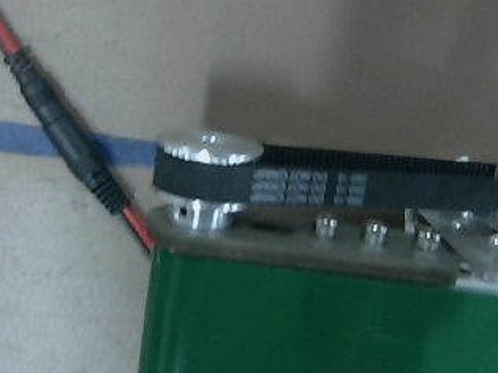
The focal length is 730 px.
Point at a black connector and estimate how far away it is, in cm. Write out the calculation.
Pixel: (62, 127)
Endpoints: (14, 54), (119, 212)
Size in the image = sqrt((119 - 14)^2 + (212 - 54)^2) = 190 px
Real size: about 6.0 cm
Depth = focal length * real size / size in the image = 730 * 6.0 / 190 = 23.1 cm
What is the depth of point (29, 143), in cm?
24.5
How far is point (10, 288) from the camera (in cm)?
26.1
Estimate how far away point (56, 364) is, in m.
0.271
